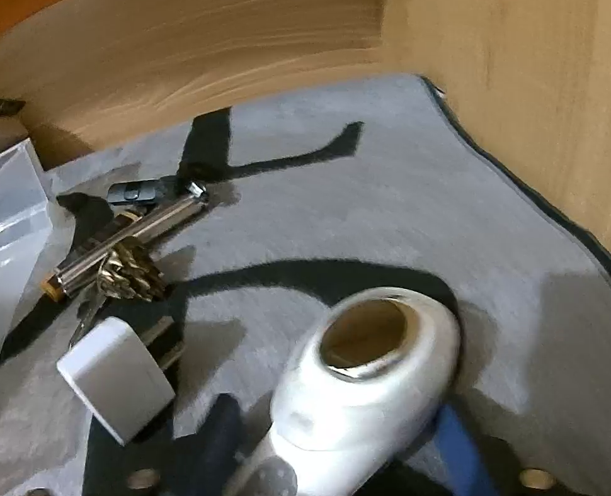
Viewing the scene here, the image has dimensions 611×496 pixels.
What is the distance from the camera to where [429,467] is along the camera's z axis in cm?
9.6

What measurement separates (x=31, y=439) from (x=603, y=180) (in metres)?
0.282

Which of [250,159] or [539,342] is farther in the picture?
[250,159]

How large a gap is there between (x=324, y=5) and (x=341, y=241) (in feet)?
1.065

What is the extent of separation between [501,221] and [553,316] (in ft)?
0.223

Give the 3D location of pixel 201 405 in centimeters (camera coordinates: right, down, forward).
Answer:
(-3.9, 5.7, 13.2)

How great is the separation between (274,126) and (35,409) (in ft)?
0.896

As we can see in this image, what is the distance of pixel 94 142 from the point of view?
421mm

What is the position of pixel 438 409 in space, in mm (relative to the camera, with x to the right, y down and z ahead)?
(38, 46, 101)

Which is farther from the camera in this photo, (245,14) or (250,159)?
(245,14)

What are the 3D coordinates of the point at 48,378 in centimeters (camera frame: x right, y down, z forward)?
(-13.0, 5.8, 15.5)

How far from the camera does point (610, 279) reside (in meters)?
0.126

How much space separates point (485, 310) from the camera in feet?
0.458

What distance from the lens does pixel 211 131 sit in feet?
1.134

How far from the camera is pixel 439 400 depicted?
0.100 meters

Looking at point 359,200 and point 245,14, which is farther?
point 245,14

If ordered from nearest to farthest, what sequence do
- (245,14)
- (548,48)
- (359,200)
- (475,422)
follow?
(475,422), (548,48), (359,200), (245,14)

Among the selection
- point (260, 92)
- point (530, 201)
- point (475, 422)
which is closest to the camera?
point (475, 422)

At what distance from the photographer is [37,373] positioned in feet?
0.519

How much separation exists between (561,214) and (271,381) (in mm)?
164

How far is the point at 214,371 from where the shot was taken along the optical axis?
5.65 inches

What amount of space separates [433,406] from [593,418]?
57 millimetres

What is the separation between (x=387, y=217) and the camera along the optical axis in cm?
20.3
